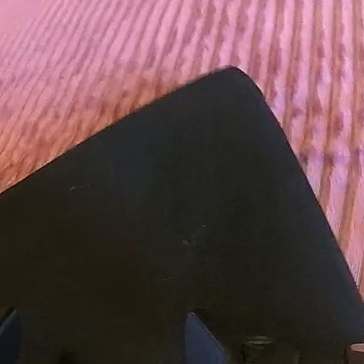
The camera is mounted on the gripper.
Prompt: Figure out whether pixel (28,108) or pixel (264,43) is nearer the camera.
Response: Pixel (264,43) sits closer.

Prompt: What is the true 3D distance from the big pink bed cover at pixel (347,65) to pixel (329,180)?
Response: Estimated: 7.2 cm.

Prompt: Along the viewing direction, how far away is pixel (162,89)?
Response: Pixel (162,89) sits about 28.2 cm away.

